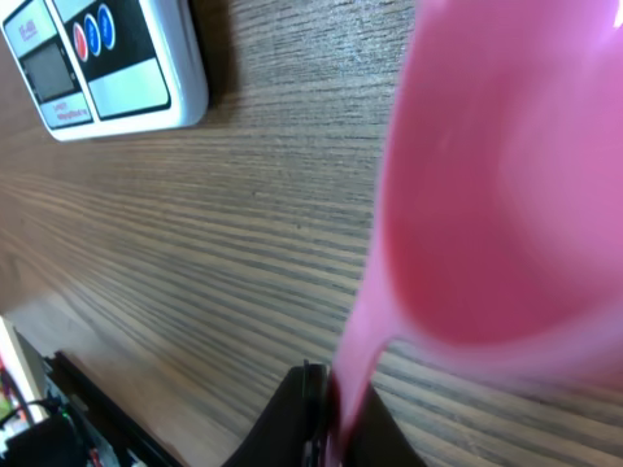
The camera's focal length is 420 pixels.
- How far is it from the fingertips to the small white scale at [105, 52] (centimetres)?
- 14.8cm
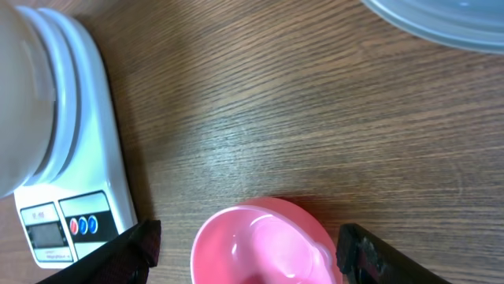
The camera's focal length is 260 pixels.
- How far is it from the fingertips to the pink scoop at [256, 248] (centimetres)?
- 5.6cm
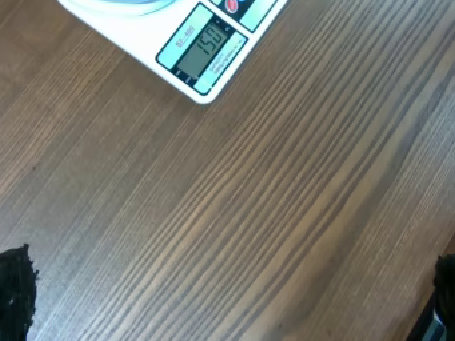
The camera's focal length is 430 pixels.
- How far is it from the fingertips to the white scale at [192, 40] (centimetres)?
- 30.7cm
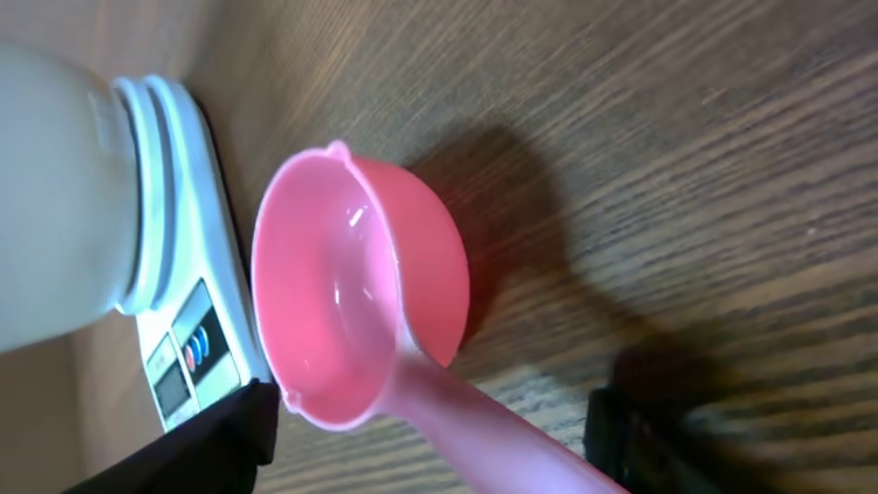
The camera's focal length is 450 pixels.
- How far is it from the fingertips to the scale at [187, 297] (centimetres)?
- 18.4cm
